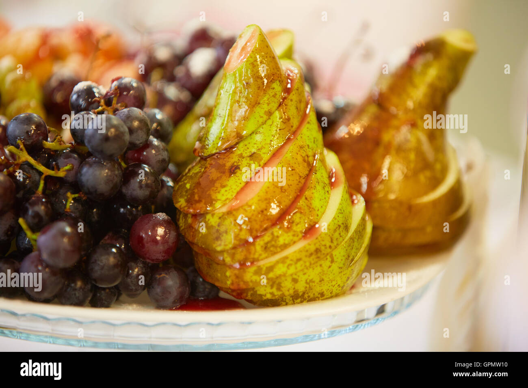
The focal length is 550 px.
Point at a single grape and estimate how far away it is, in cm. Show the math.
Location: (154, 237)
Endpoints: (151, 214), (156, 262)
Span in the image = √((156 - 151)² + (262 - 214)²) = 48 px
True span ≈ 1.9 cm
Depth = focal length × true span / span in the image = 550 × 1.9 / 48 = 21.8 cm
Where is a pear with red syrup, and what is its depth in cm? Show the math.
Location: (270, 189)
Endpoints: (245, 29), (291, 303)
Span in the image = √((291 - 245)² + (303 - 29)²) = 278 px
True span ≈ 10.8 cm
Depth = focal length × true span / span in the image = 550 × 10.8 / 278 = 21.4 cm
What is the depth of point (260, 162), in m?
0.209
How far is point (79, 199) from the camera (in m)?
0.208
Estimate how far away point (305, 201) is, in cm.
20.9
